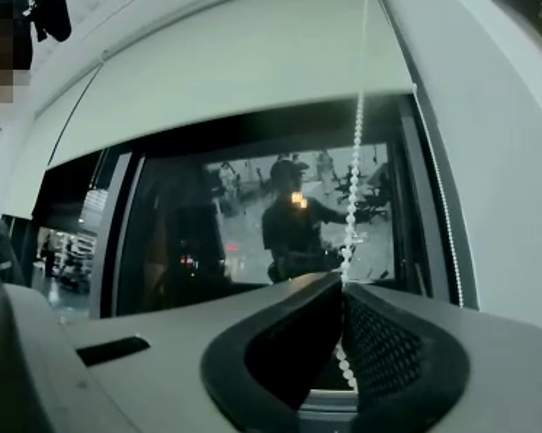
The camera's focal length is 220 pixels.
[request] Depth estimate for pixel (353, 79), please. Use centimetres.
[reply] 40.1 cm.
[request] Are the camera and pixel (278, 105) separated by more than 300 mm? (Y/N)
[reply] Y.
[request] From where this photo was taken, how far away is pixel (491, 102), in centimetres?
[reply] 14.7 cm.
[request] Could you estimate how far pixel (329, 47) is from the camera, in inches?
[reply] 18.0 in.
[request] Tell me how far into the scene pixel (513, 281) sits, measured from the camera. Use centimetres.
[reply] 16.0 cm.
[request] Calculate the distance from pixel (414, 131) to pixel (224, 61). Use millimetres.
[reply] 588 mm.
